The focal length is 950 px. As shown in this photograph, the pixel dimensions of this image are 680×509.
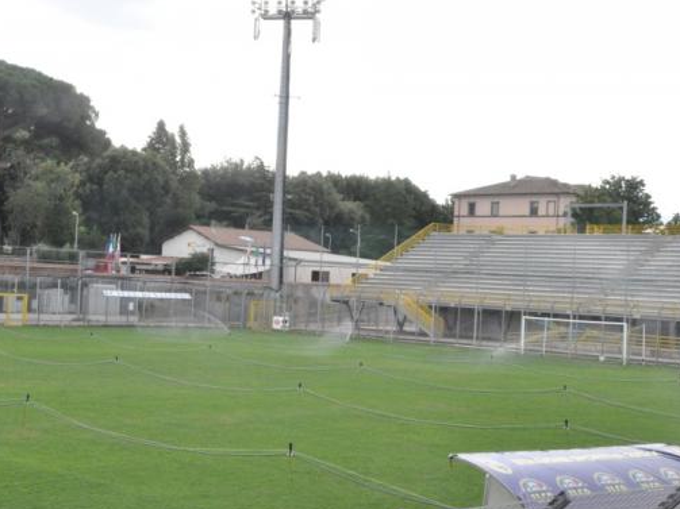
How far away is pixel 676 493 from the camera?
6319 millimetres

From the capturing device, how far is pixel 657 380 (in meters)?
28.3

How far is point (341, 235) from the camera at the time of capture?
6666cm

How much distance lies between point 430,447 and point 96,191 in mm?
66208

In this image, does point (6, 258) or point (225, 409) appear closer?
point (225, 409)

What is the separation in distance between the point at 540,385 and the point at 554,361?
9.59m

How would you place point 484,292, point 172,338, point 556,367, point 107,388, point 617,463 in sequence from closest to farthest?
point 617,463 < point 107,388 < point 556,367 < point 172,338 < point 484,292

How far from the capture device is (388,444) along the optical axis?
14660 millimetres

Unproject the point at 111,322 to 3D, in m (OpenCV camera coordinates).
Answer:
(-10.38, 3.07, 42.94)

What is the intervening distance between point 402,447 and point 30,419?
19.6 feet

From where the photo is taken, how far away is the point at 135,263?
63670 millimetres

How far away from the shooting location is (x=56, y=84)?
54.9 m

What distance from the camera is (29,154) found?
62.7 m

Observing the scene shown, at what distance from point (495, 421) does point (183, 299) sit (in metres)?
28.5

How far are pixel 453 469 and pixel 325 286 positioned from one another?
34.4 m

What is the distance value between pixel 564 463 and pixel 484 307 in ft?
113

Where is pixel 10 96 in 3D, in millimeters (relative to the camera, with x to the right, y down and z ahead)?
(-18177, -8719, 51969)

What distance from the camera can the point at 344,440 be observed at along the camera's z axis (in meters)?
14.9

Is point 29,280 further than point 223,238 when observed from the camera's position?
No

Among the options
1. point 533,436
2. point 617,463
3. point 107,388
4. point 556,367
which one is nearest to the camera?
point 617,463

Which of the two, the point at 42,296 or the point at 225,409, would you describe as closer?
the point at 225,409

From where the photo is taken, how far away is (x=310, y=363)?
91.0ft

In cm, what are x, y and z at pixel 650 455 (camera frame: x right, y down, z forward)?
(250, 162, 774)
